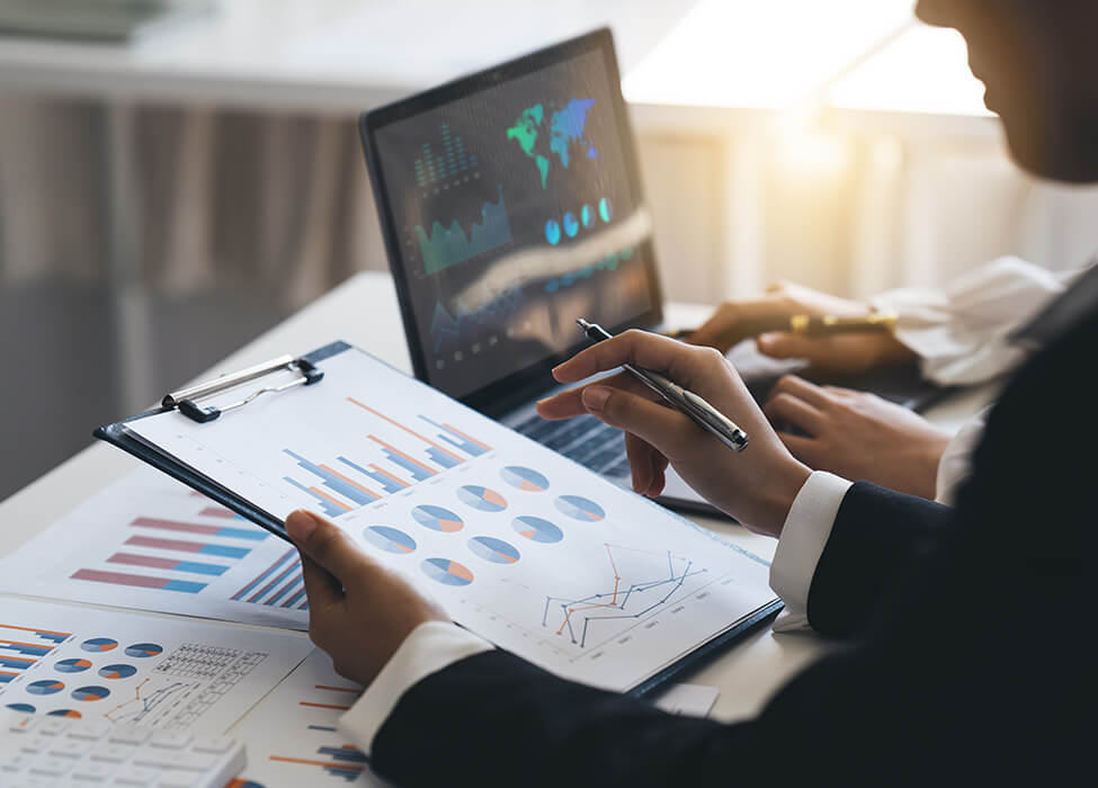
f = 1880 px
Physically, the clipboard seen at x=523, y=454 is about 0.306 m in length.
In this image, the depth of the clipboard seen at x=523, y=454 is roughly 0.960 m.
